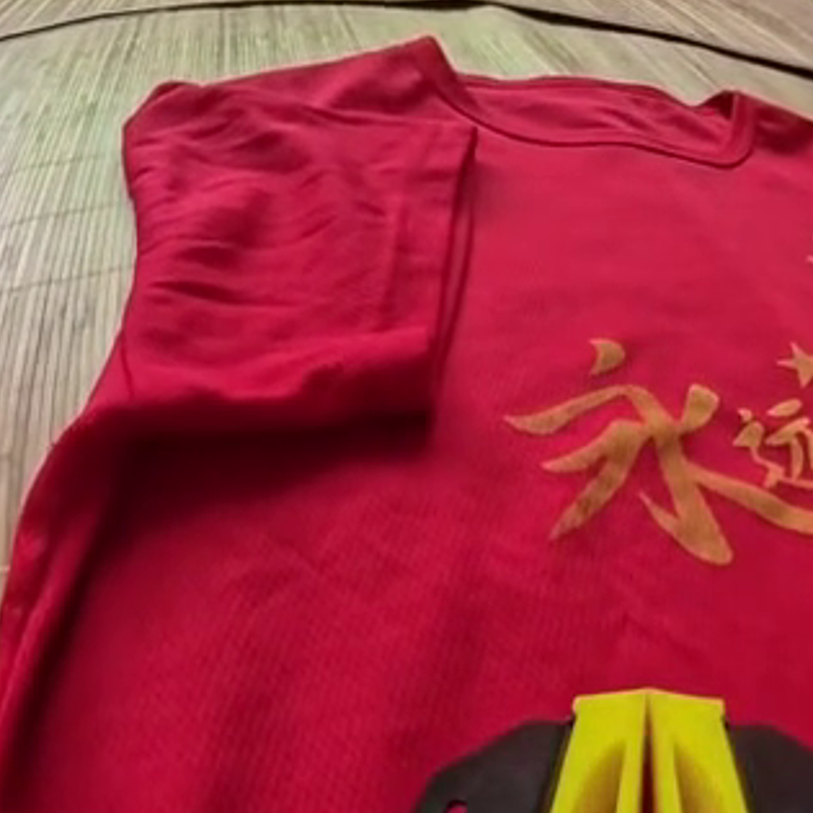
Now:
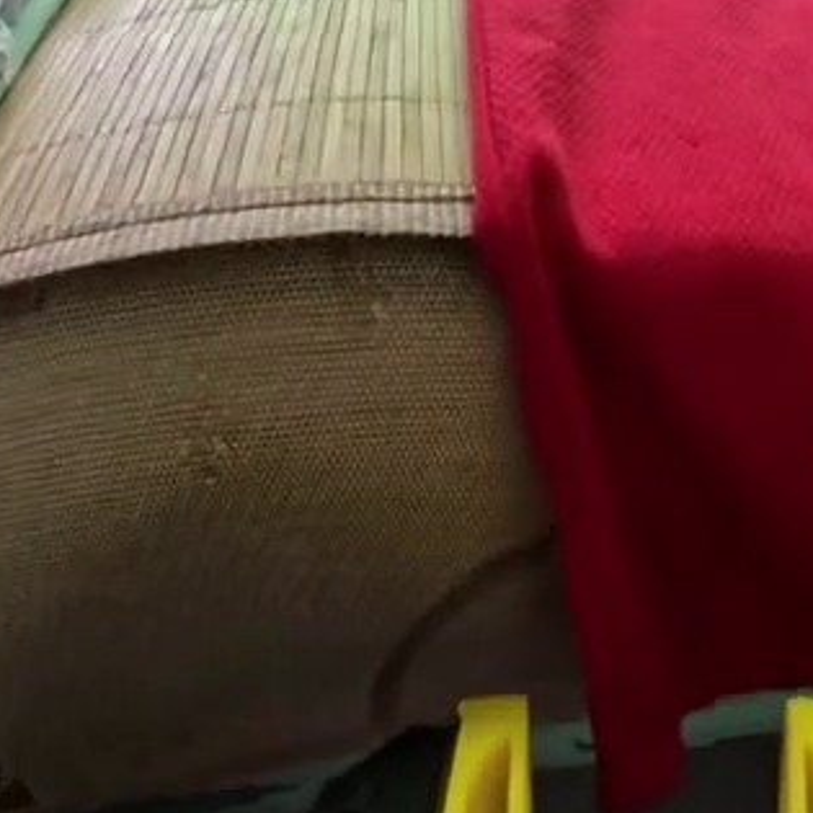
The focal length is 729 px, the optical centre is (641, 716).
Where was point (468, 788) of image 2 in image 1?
moved
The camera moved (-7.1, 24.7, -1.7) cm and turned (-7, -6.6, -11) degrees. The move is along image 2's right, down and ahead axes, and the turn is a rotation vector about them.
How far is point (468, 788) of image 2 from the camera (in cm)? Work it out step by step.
Same point in image 1: it moved, so can't triangulate
Depth ≈ 9.8 cm
